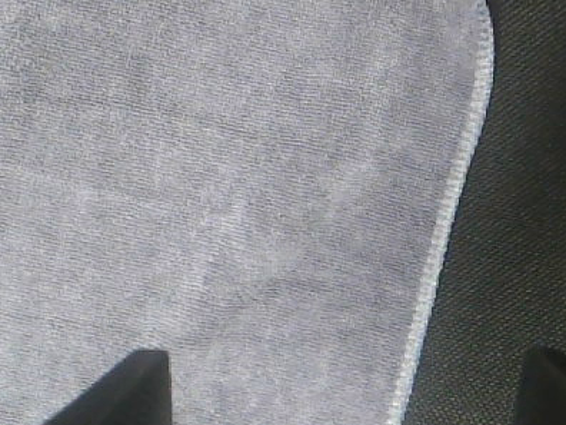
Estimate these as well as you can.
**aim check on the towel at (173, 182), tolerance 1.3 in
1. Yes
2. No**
2

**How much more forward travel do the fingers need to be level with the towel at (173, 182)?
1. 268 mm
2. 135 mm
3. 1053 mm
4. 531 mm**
2

